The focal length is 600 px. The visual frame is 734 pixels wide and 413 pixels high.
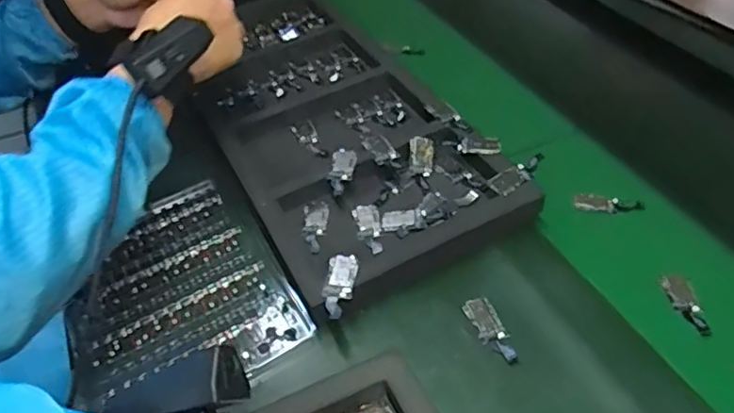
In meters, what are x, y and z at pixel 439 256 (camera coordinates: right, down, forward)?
(0.058, 0.040, 0.481)

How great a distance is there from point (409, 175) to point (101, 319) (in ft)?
0.964

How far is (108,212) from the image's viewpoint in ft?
1.314

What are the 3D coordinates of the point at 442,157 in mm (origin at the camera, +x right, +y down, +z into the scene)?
(72, -46, 567)

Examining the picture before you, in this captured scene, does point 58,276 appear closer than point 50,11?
Yes

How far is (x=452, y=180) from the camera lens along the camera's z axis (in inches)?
21.94

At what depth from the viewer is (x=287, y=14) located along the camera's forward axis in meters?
0.807

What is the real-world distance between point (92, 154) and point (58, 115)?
0.143 ft

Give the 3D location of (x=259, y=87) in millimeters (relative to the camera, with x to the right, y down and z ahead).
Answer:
(-125, -138, 688)

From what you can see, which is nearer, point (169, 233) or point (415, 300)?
point (415, 300)

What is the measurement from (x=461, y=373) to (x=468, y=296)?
2.53 inches

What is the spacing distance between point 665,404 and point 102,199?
1.343 ft

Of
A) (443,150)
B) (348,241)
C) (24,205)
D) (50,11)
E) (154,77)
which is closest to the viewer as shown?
(24,205)

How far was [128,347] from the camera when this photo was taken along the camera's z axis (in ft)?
1.525

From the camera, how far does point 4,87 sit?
0.671 meters

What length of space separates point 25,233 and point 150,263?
162 millimetres

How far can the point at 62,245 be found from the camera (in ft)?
1.253

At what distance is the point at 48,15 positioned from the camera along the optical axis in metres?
0.640

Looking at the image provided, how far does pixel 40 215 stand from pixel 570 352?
379mm

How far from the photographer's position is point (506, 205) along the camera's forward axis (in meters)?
0.503

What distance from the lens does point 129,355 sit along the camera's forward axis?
0.459m

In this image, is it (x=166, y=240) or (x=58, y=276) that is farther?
(x=166, y=240)

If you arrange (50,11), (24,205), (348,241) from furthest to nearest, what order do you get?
(50,11) > (348,241) > (24,205)
